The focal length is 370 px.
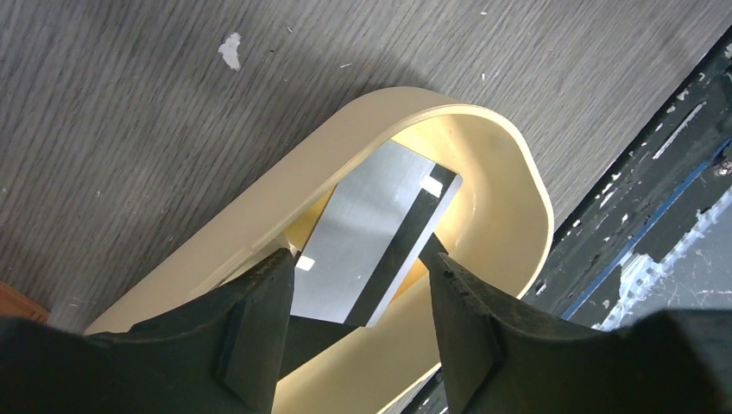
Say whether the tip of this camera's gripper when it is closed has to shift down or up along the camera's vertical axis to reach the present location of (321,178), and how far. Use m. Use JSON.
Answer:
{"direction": "up", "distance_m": 0.027}

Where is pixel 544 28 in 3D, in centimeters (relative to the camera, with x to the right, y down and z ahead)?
(7.3, -7.4, 15.1)

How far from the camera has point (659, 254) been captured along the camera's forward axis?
263mm

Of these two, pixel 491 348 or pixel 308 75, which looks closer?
pixel 491 348

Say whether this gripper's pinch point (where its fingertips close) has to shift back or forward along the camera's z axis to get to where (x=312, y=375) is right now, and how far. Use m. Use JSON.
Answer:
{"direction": "forward", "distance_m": 0.034}

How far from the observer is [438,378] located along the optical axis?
245mm

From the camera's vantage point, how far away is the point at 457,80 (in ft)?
0.485

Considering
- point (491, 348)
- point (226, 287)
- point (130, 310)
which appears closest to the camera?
point (491, 348)

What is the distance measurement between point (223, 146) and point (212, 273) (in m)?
0.045

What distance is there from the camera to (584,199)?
21.5cm

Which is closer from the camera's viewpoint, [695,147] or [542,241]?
[542,241]

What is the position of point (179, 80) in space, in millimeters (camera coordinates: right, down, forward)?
(-57, -40, 114)

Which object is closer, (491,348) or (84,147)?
(491,348)

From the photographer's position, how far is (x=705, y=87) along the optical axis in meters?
0.203

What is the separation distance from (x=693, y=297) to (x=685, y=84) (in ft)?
0.711

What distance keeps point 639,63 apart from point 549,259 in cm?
11.3

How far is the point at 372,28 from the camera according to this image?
0.127 metres

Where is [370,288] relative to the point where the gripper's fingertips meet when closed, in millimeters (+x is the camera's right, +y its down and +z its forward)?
(5, 18, 21)

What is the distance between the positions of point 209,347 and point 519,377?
54 millimetres

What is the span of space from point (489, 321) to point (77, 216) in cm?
13.0

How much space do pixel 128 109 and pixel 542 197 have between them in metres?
0.139

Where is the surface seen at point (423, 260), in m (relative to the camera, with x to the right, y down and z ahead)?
(0.027, 0.024, 0.178)

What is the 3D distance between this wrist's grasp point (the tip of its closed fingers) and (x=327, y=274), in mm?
19

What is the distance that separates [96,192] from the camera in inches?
4.72

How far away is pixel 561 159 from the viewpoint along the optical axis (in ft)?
0.623

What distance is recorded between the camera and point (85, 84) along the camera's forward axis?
0.348 feet

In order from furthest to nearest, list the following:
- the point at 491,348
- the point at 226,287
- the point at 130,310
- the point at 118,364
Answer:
1. the point at 130,310
2. the point at 226,287
3. the point at 491,348
4. the point at 118,364
